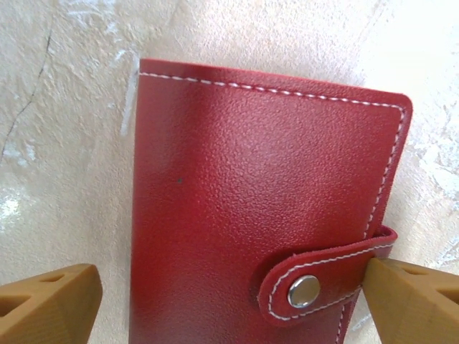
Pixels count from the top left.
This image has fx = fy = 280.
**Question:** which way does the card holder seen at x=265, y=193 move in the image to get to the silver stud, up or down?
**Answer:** Down.

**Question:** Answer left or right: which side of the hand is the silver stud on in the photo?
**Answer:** Right.

